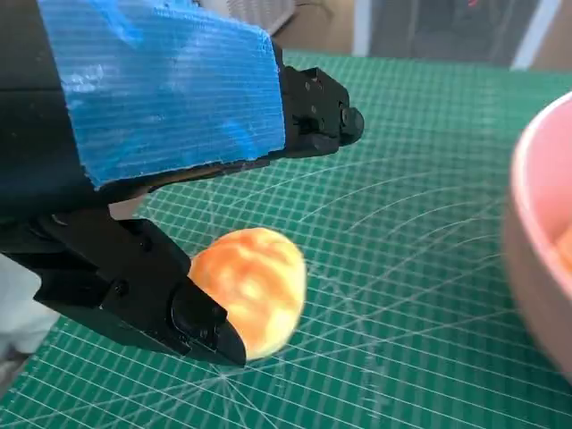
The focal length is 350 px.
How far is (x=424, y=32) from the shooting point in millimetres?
1218

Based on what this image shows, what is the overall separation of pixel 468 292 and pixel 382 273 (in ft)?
0.172

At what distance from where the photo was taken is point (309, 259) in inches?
9.45

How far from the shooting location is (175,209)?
0.280m

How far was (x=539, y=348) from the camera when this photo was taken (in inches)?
7.48

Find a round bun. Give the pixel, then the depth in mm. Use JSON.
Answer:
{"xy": [255, 286], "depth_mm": 181}

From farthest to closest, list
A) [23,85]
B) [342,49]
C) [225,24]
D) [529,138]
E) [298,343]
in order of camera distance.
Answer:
[342,49]
[298,343]
[529,138]
[225,24]
[23,85]

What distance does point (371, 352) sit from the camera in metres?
0.200

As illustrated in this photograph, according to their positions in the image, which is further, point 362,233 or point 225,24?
point 362,233

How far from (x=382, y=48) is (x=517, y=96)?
1.161 metres

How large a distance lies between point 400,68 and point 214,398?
0.343 metres

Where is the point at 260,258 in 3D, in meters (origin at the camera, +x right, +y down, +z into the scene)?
(-0.013, 0.023, 0.190)

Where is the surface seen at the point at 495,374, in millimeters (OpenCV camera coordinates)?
(112, 84, 185)

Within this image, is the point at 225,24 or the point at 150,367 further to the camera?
the point at 150,367

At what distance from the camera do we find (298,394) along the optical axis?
19.1cm

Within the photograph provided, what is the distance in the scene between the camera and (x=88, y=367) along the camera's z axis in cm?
21.3

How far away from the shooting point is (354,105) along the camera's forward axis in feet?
1.092

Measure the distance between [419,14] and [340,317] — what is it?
1.298 m
